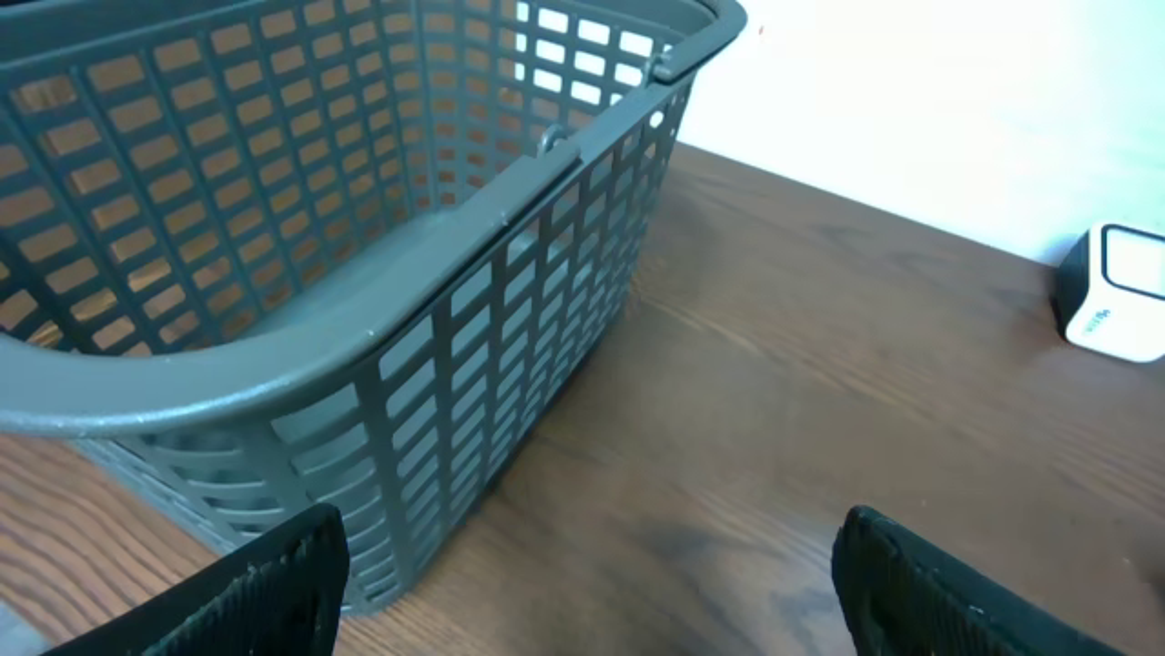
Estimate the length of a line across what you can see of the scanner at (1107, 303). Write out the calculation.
Physical span ~ 13.6 cm
Opposite edges: (1107, 223), (1107, 354)
Span in pixels = 354 - 223 = 131 px
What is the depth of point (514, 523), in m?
0.408
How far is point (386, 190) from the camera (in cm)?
54.0
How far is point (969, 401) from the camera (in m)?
0.526
